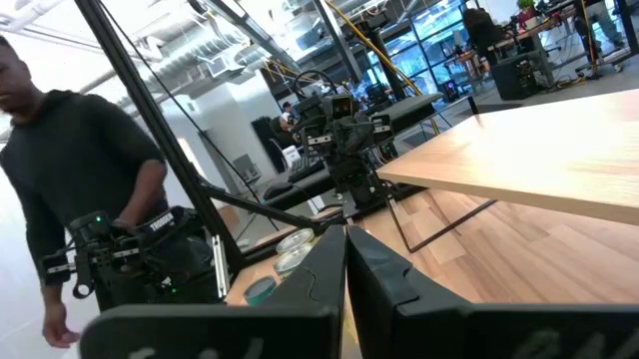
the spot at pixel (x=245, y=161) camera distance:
16.0 ft.
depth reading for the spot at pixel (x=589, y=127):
0.9 ft.
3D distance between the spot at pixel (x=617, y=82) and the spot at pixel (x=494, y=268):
13.5 ft.
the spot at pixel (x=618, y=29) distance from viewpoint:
11.4 ft.
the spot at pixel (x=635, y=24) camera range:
10.9 ft.
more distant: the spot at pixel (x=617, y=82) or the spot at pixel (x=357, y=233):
The spot at pixel (x=617, y=82).
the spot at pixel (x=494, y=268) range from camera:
1.3 ft.
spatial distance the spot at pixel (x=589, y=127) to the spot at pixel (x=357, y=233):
1.0 ft.
